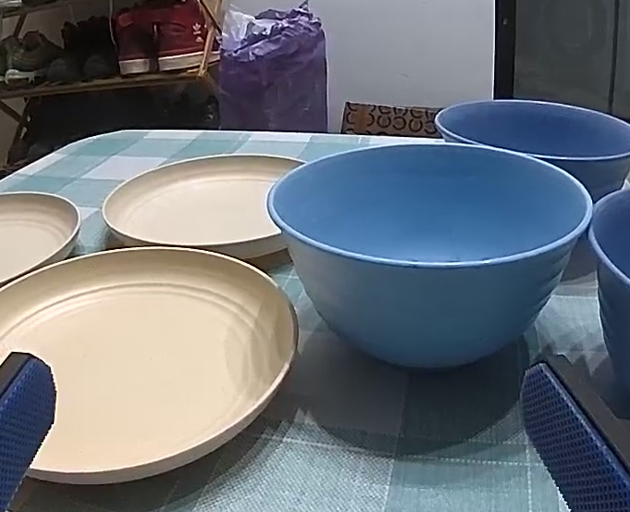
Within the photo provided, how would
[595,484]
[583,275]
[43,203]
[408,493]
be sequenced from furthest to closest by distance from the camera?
[43,203], [583,275], [408,493], [595,484]

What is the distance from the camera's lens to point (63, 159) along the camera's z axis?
0.661 m

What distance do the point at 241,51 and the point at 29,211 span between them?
2.198 feet

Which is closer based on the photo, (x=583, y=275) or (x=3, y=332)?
(x=3, y=332)

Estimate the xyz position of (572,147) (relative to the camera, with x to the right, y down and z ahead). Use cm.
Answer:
(22.9, -9.1, 46.1)

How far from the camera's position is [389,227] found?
362 mm

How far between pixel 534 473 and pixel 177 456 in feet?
0.501

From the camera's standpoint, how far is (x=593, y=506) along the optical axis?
8.1cm

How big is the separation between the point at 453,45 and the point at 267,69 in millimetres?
486

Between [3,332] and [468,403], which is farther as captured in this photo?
[3,332]

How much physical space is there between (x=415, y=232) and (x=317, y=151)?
304mm

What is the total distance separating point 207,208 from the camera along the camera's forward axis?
1.631ft

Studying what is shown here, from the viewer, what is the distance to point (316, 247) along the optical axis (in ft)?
0.775

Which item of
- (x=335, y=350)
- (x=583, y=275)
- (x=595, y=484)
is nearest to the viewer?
(x=595, y=484)

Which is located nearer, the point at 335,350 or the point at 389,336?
the point at 389,336

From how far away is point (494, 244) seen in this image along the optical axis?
34.0 cm

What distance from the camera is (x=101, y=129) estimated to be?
1378 mm

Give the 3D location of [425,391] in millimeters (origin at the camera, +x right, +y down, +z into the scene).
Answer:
(56, 70, 283)

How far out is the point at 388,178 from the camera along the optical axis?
0.361 metres

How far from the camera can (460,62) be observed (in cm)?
127.6

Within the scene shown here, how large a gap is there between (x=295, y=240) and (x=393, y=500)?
12.1 centimetres

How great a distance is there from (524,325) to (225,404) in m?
0.149

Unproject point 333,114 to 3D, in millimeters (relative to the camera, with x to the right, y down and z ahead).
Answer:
(48, -353, 1393)
